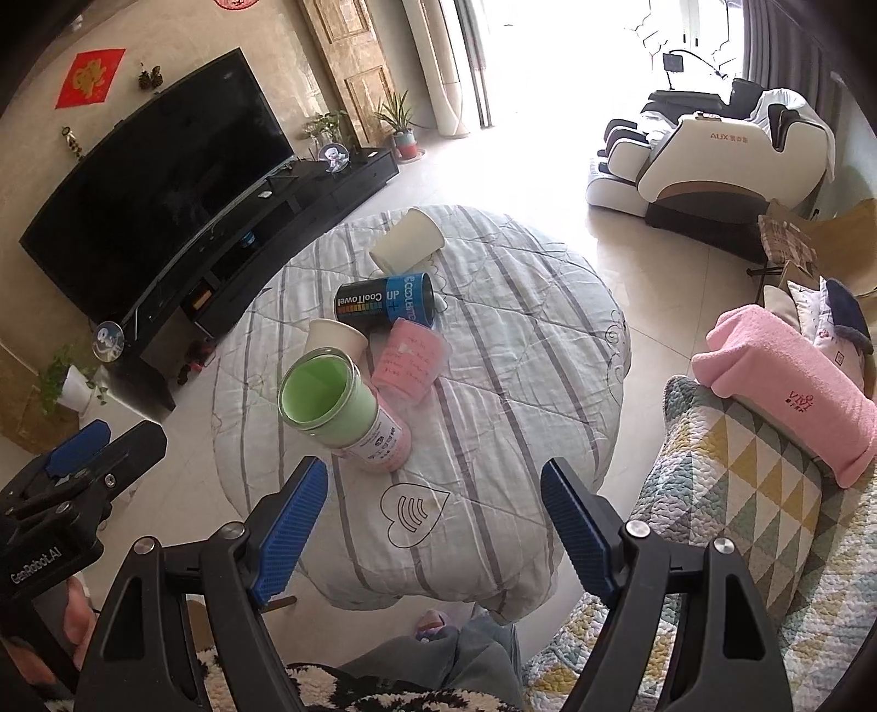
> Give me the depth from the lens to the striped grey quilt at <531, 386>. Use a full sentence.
Measured from the camera, the striped grey quilt is 337 mm away.
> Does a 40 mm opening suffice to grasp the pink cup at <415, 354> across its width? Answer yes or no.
No
